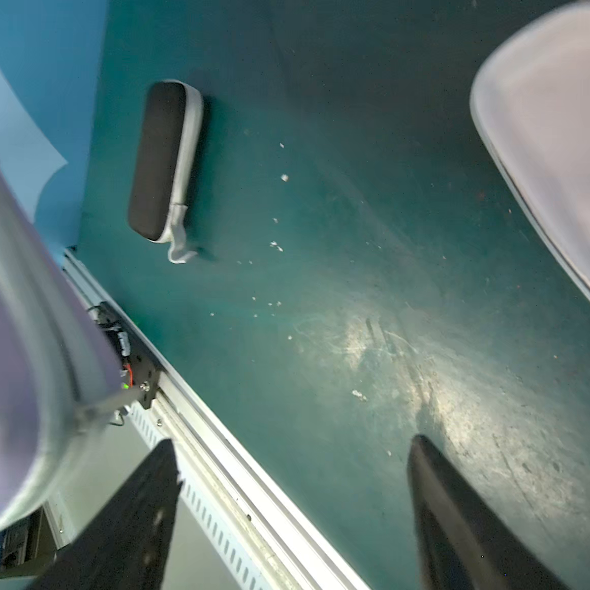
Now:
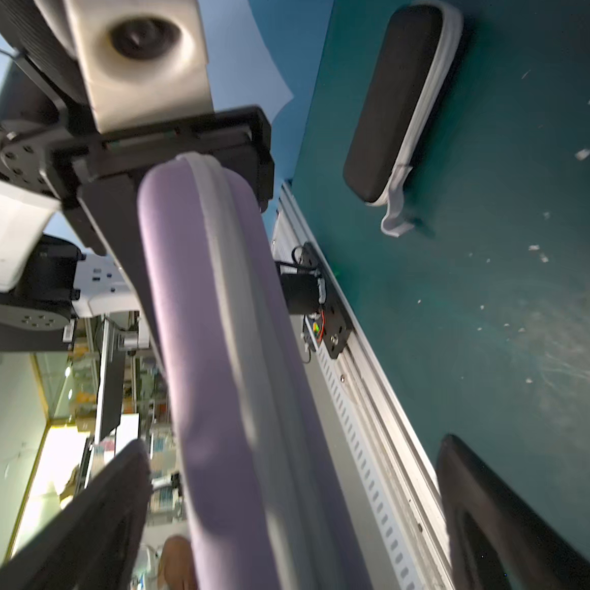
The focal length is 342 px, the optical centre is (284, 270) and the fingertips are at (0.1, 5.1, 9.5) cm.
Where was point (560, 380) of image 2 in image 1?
[305, 327]
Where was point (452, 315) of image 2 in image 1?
[236, 314]
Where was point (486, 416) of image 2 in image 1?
[272, 381]
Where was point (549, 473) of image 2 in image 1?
[313, 396]
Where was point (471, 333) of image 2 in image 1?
[251, 322]
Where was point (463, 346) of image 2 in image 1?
[247, 335]
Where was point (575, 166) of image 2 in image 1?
[282, 185]
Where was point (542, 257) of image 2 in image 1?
[279, 248]
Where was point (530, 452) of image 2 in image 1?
[300, 389]
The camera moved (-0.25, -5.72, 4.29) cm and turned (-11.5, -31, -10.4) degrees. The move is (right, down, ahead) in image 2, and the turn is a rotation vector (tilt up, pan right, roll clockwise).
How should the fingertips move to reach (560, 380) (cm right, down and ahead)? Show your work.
Same point in image 1: (305, 327)
Lens distortion: small
With the camera's turn undone = (305, 327) rotated by (11.5, 31, 10.4) degrees = (509, 283)
Parallax in y = 283 - 380 = -97 px
Pixels from centre = 283 - 270 = 13 px
Depth = (focal length × move down - pixels from centre × move ahead) / parallax = (342 × (-5.72) - 13 × 4.29) / (-97) = (-1956.24 - 55.77) / (-97) = -2012.01 / (-97) = 20.7 cm
Right of the camera ≈ 16.7 cm
Down from the camera ≈ 6.3 cm
From the fingertips = (right, down, depth) - fingertips = (16.7, 6.3, 20.7) - (0.1, 5.1, 9.5) = (16.6, 1.2, 11.2) cm
Between the fingers? no
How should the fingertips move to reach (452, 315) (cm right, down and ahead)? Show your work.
Same point in image 1: (236, 314)
Lens distortion: small
With the camera's turn undone = (236, 314) rotated by (11.5, 31, 10.4) degrees = (427, 252)
Parallax in y = 252 - 315 = -63 px
Pixels from centre = 252 - 270 = -18 px
Depth = (focal length × move down - pixels from centre × move ahead) / parallax = (342 × (-5.72) - (-18) × 4.29) / (-63) = (-1956.24 - (-77.22)) / (-63) = -1879.02 / (-63) = 29.8 cm
Right of the camera ≈ 14.7 cm
Down from the camera ≈ 3.7 cm
From the fingertips = (right, down, depth) - fingertips = (14.7, 3.7, 29.8) - (0.1, 5.1, 9.5) = (14.6, -1.4, 20.3) cm
Between the fingers? no
